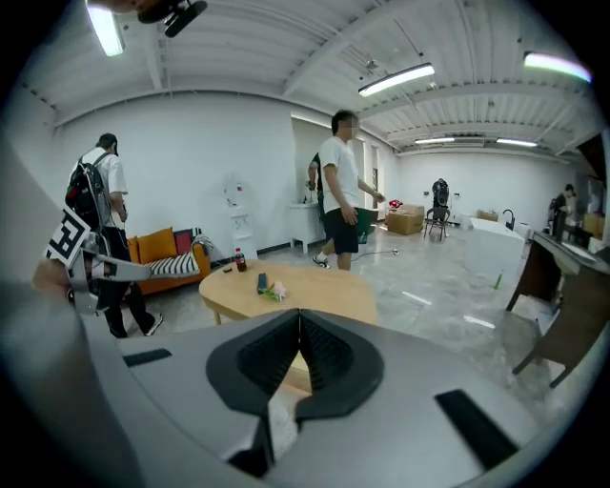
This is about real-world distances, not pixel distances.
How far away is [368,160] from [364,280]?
451.6 cm

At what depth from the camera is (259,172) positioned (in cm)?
214.7

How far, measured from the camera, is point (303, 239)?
235.1cm

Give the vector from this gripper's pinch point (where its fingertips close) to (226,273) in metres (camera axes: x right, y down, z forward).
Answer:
(-0.514, 0.166, 0.793)

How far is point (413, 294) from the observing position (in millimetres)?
1147

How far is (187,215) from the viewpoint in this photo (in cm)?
168.1

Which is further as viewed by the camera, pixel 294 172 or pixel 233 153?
pixel 294 172

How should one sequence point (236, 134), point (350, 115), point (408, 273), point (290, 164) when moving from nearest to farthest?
point (350, 115)
point (408, 273)
point (236, 134)
point (290, 164)

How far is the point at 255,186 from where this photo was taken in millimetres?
2161

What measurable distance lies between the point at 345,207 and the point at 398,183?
5.690 metres

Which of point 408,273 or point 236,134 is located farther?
point 236,134

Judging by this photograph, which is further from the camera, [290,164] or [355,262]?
[290,164]

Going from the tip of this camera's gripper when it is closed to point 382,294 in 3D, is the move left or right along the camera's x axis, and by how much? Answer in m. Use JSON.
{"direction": "right", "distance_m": 0.763}

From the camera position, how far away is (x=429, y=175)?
3.924 m

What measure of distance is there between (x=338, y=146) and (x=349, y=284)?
1024 millimetres

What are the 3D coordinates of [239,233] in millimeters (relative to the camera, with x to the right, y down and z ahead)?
(-858, -93, 1856)

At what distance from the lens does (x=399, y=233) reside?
3194mm

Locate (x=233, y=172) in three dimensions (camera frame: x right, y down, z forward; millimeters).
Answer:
(-928, -912, 1725)

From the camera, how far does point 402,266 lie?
169.6cm

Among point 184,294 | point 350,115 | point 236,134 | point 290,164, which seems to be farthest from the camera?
point 290,164

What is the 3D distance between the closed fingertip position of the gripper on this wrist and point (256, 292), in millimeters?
671

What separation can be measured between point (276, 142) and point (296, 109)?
953 millimetres

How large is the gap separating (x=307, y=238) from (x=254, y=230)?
873mm

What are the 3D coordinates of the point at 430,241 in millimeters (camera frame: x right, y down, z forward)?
(2727, 16, 2506)

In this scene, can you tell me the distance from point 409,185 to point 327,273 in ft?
19.671

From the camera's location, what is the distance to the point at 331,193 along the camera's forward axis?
114.0cm

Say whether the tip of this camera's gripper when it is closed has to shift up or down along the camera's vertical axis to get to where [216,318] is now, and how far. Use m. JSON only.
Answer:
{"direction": "down", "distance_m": 0.471}
